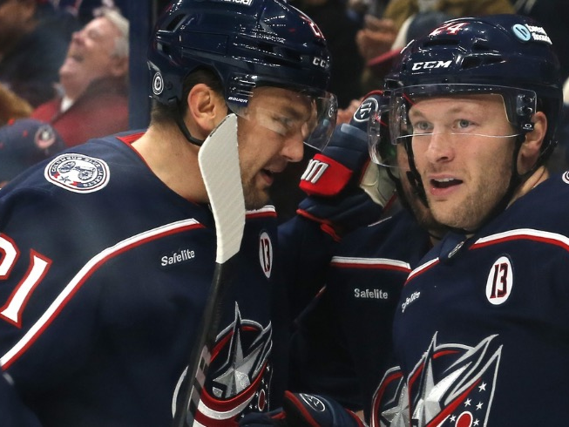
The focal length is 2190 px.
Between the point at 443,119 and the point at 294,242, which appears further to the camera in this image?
the point at 294,242

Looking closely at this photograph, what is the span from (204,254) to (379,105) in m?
0.58

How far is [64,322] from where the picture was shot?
10.4 ft

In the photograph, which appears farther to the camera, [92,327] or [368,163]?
[368,163]

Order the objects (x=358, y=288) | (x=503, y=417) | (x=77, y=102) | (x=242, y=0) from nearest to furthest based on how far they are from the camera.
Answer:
(x=503, y=417) → (x=242, y=0) → (x=358, y=288) → (x=77, y=102)

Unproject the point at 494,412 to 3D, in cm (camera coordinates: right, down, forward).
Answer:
(29, 28, 306)

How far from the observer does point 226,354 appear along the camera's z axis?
366 cm

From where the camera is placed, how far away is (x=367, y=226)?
173 inches

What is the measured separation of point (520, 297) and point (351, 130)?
1.42 m

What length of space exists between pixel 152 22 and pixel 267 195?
120cm

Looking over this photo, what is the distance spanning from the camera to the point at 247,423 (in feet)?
11.6

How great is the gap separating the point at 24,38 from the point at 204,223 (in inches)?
135

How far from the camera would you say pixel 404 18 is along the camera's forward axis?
17.9ft

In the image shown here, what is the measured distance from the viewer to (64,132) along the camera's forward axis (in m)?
6.48

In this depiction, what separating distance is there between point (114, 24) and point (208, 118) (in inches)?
105

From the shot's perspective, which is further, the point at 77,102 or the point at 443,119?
the point at 77,102

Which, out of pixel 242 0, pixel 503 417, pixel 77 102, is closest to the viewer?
pixel 503 417

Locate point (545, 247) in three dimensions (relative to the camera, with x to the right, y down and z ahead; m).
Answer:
(0.36, 0.05, 3.02)

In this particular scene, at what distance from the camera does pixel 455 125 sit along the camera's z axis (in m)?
3.43

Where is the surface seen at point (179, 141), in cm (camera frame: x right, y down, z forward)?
(-17, -12, 363)

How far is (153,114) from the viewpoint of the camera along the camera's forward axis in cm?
374

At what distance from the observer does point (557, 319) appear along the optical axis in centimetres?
296

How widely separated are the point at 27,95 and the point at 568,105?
2.53 m
